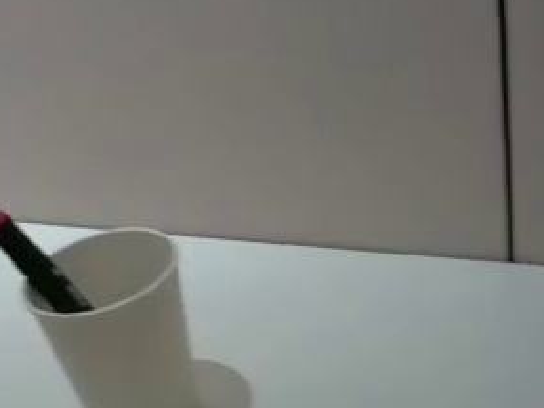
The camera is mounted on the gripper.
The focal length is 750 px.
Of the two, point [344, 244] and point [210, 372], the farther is point [344, 244].
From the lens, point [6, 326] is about 0.582 metres away.
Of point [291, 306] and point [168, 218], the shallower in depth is point [291, 306].
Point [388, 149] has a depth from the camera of 0.523 metres.
